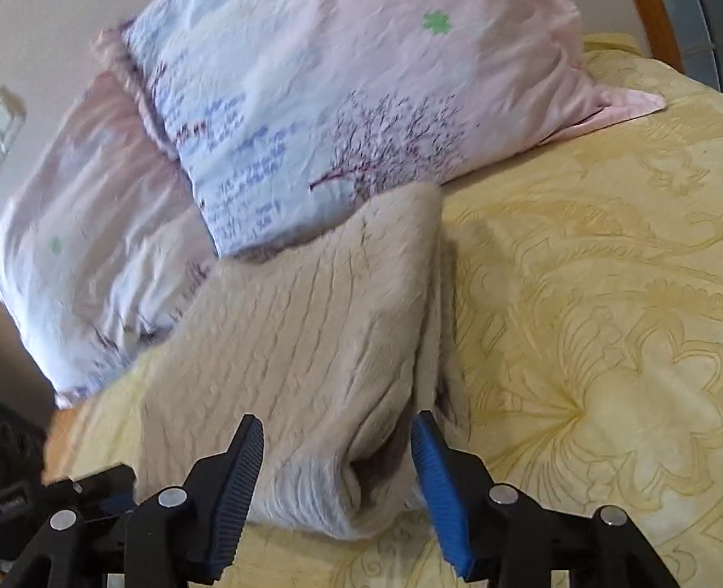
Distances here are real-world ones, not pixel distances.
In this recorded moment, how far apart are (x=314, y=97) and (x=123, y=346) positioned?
1.384ft

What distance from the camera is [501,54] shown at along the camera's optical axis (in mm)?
245

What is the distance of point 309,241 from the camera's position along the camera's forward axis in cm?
35.3

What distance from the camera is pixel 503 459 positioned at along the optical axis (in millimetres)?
147

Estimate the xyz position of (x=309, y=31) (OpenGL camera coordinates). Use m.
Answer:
(-0.039, 0.218, -0.262)

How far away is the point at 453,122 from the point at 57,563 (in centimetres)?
32.0

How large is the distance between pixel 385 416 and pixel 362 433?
0.037 feet

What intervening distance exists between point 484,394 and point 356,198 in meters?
0.205

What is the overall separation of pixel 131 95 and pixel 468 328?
1.456 ft

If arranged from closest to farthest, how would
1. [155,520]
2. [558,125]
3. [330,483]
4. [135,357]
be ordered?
1. [155,520]
2. [330,483]
3. [558,125]
4. [135,357]

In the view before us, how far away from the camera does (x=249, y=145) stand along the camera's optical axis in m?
0.318

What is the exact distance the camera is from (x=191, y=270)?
413 millimetres

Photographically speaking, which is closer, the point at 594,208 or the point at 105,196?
the point at 594,208

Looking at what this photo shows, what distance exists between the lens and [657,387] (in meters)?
0.125

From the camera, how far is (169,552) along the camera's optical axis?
52 mm

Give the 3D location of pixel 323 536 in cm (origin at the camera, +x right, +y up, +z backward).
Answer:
(-1.8, -12.0, -16.4)

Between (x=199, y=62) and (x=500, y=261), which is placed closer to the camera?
(x=500, y=261)

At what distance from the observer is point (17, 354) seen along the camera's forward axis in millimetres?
687

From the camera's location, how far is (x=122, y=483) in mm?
185

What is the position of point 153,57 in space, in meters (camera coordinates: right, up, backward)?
(-0.231, 0.281, -0.335)

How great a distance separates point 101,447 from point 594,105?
0.654 metres

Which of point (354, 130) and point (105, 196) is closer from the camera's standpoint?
point (354, 130)

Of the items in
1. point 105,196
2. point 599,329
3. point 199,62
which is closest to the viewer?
point 599,329
